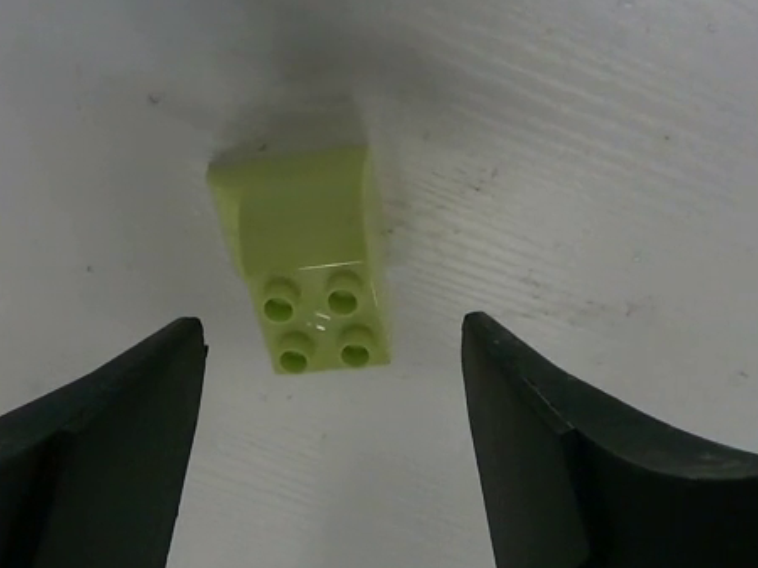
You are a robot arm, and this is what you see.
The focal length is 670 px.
Distance from the jaw tips to the yellow-green brick at (302,258) along the approach axis?
1.8 cm
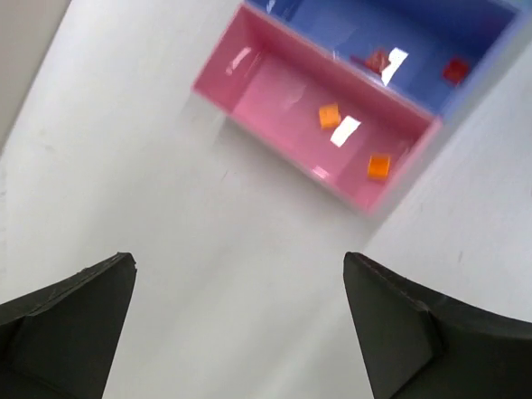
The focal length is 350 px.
Distance from the jaw tips to the pink bin at (270,90) along the approach axis?
A) 14.3 cm
B) 21.5 cm
C) 32.5 cm
D) 9.5 cm
B) 21.5 cm
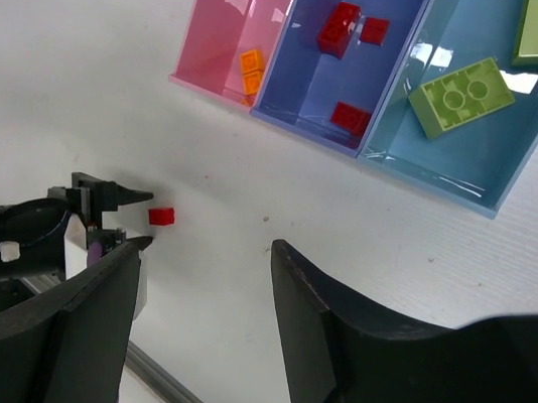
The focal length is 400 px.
Distance from the jaw tips to the cyan bin at (437,160) along the approach axis?
A) 11.0 cm
B) 20.3 cm
C) 6.0 cm
D) 3.2 cm
A) 11.0 cm
